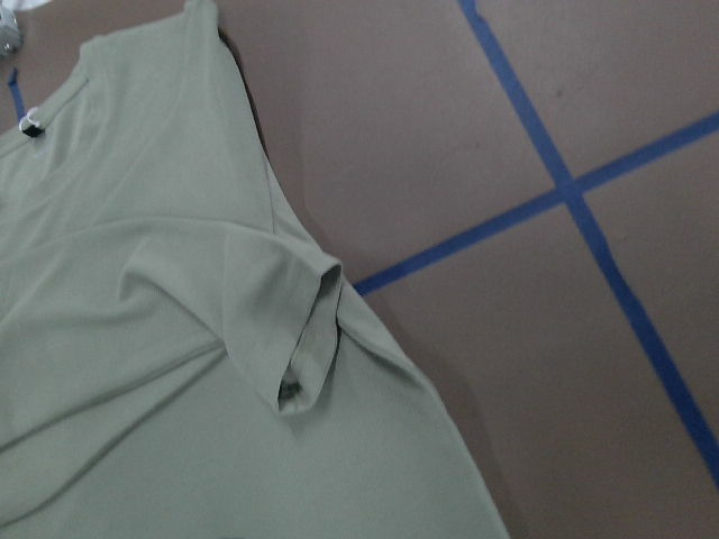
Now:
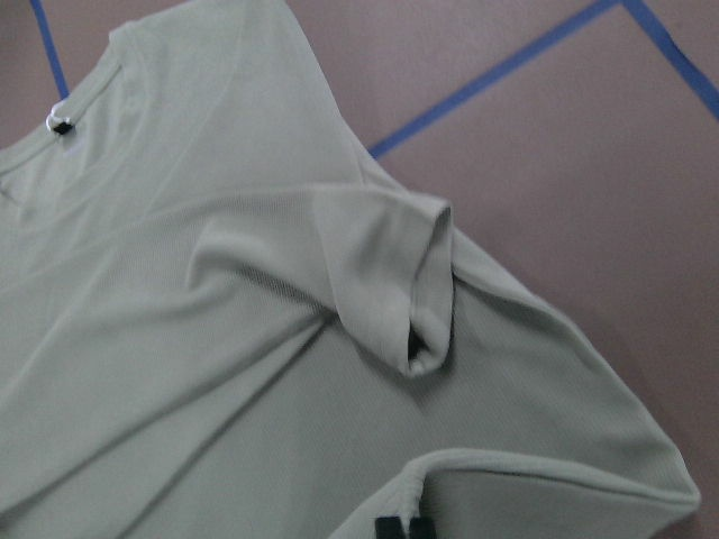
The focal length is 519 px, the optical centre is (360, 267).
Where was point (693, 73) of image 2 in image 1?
[631, 293]
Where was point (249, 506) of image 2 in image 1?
out of view
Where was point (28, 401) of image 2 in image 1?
out of view
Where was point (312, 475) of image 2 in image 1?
out of view
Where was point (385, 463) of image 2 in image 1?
out of view
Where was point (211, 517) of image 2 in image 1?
out of view
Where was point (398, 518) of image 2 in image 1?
out of view
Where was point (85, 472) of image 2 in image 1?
out of view
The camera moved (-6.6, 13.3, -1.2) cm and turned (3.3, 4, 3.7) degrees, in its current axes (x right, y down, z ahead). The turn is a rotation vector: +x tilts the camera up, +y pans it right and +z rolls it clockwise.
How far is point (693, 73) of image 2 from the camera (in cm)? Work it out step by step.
Match in image 1: (631, 293)
Lens distortion: small
With the camera's turn undone = (631, 293) rotated by (-3.3, -4, -3.7) degrees = (589, 306)
Parallax in y = 306 - 73 = 233 px
Pixels from centre = 306 - 267 = 39 px
Depth = (focal length * move down - pixels from centre * move ahead) / parallax = (519 * 13.3 - 39 * (-1.2)) / 233 = (6902.7 - (-46.8)) / 233 = 6949.5 / 233 = 29.8 cm
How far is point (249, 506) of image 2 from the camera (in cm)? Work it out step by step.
Match in image 1: out of view, so can't triangulate
Depth by eye: about 33.0 cm
